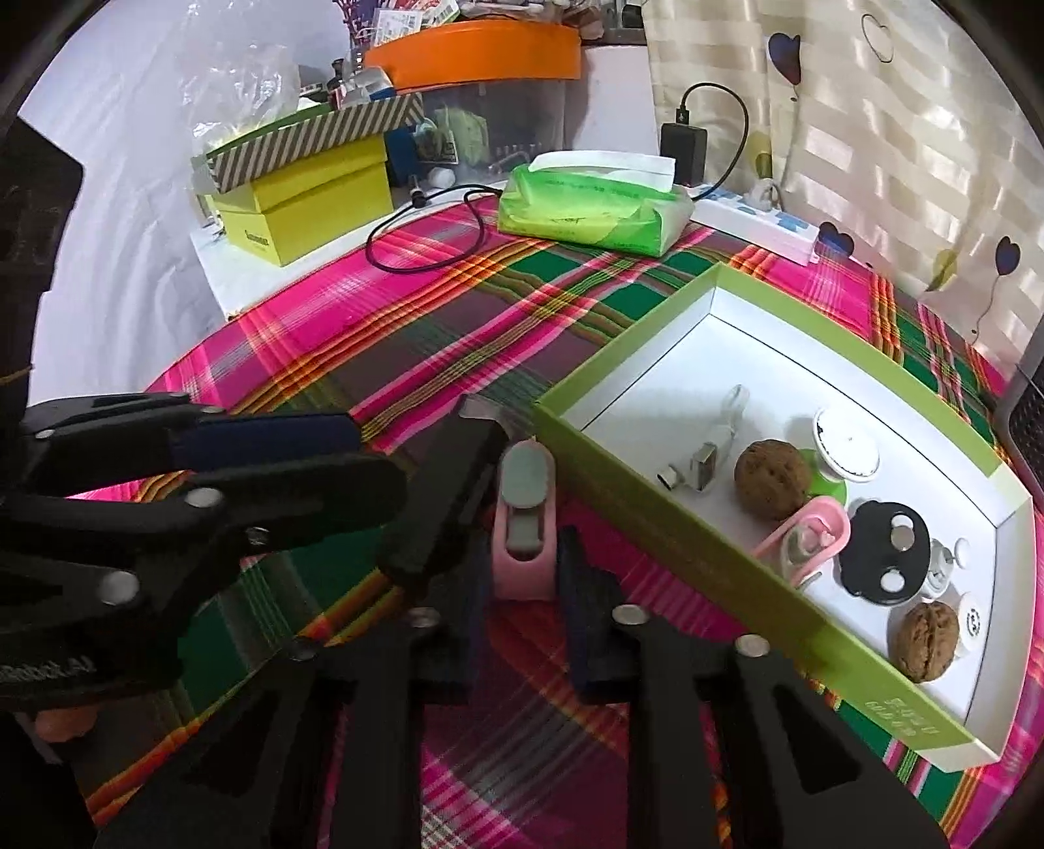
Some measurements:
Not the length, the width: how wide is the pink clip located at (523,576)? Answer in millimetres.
About 18 millimetres, judging by the image.
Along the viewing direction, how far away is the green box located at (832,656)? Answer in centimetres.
The green box located at (832,656) sits about 7.7 centimetres away.
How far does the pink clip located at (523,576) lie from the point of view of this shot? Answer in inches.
Depth: 4.1 inches.
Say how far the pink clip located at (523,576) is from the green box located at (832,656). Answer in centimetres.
I get 9.8 centimetres.
